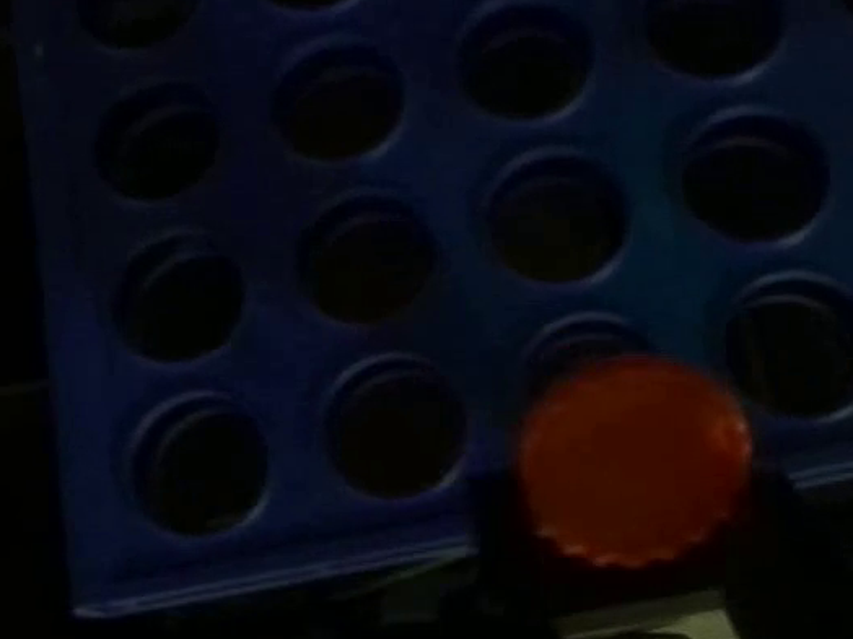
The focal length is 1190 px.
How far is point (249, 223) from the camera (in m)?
0.220
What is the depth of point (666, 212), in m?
0.211
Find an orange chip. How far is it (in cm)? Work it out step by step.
Location: (634, 456)
Opposite edges: (518, 461), (751, 461)
Size in the image = 751 - 518 = 233 px
Physical size ≈ 3.0 cm
Depth = focal length × physical size / size in the image = 1190 × 3.0 / 233 = 15.3 cm
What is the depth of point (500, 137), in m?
0.218
